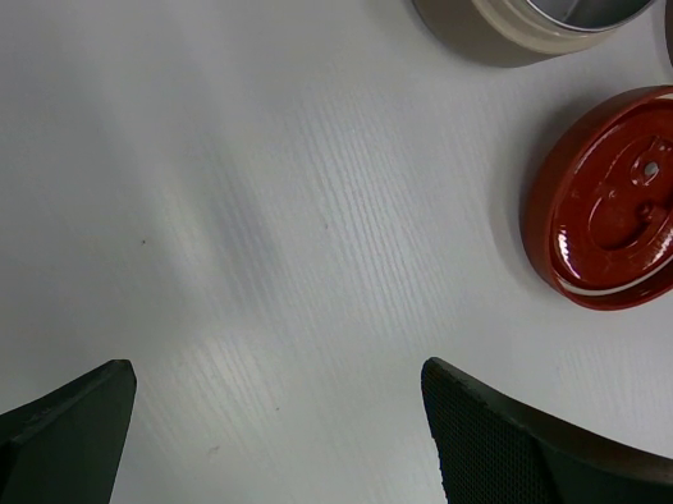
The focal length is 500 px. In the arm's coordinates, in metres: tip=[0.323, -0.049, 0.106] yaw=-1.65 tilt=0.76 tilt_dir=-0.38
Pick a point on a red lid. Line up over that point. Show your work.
Red lid: pixel (598, 223)
Where the gripper would land: (224, 320)
Error right in the image ~ 0.203 m
Error up in the image ~ 0.045 m
Image right, in the arm's axes = (cos(yaw), sin(yaw)) = (cos(-1.65), sin(-1.65)) = (-0.079, -0.997)
Image up, in the arm's axes = (-sin(yaw), cos(yaw)) = (0.997, -0.079)
Move = error right * image right + error up * image up = 0.203 * (-0.079, -0.997) + 0.045 * (0.997, -0.079) = (0.029, -0.206) m
New position = tip + move = (0.323, -0.049) + (0.029, -0.206) = (0.352, -0.255) m
Distance to move = sqrt(0.029**2 + (-0.206)**2) = 0.208 m
Lined up before moving (within 0.02 m)? 0.208 >= 0.02, so no
